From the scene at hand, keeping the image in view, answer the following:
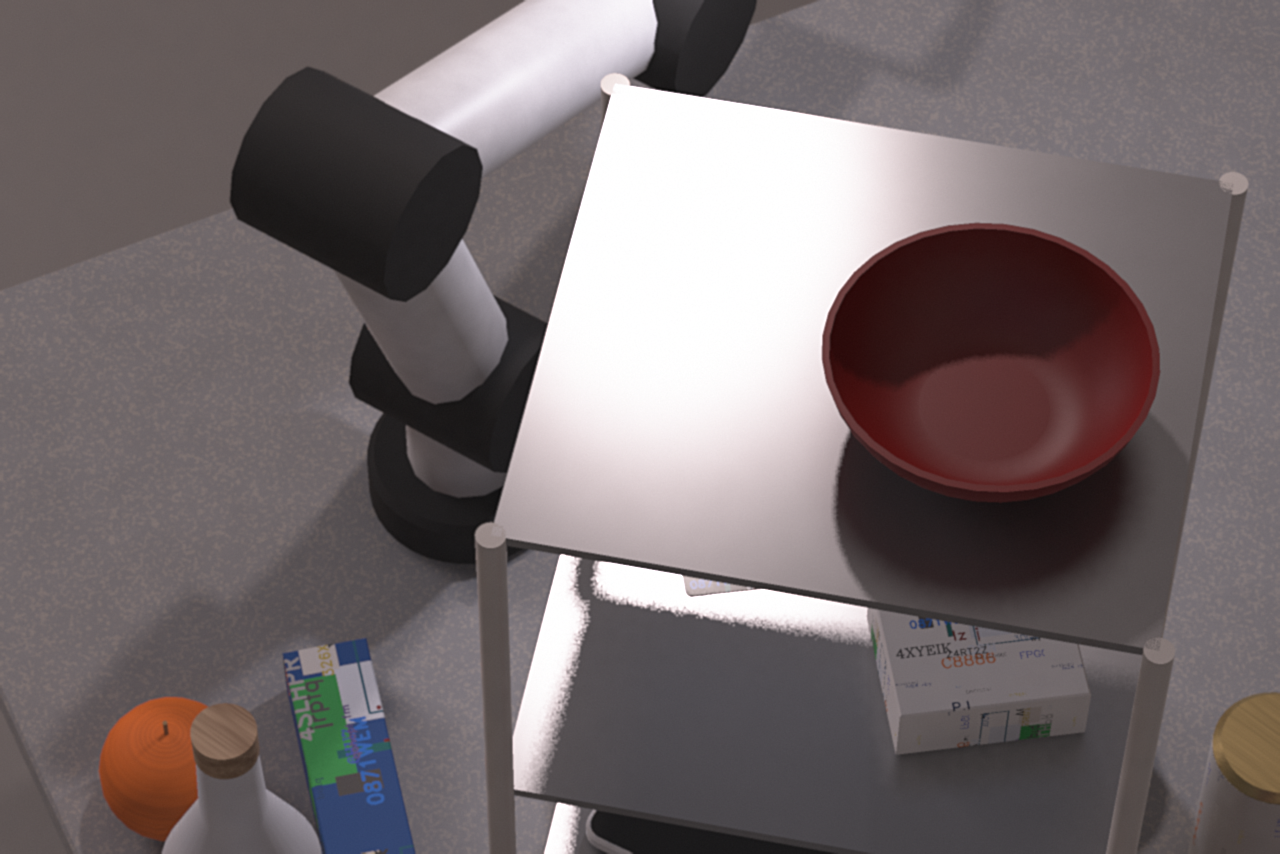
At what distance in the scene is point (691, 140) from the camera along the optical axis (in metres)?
1.790

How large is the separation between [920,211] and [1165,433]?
0.147 metres

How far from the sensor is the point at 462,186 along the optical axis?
2.055m

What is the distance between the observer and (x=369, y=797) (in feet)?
7.264

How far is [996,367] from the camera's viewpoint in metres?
1.715

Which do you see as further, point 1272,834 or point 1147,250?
point 1272,834

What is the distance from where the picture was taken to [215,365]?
242.5 cm

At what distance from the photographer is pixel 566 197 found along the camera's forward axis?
2500 millimetres

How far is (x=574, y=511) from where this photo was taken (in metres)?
1.677

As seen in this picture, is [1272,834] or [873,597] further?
[1272,834]

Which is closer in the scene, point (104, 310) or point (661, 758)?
point (661, 758)

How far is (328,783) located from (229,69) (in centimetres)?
140.8

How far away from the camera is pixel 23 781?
3.121 meters

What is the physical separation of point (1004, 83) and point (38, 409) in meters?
0.608

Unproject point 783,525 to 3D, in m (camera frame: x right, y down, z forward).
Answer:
(0.056, 0.039, 1.673)

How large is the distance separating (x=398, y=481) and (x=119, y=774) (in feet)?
0.802

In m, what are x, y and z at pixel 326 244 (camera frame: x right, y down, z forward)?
(-0.149, -0.087, 2.033)

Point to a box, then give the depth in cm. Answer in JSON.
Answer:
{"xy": [974, 683], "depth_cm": 181.5}
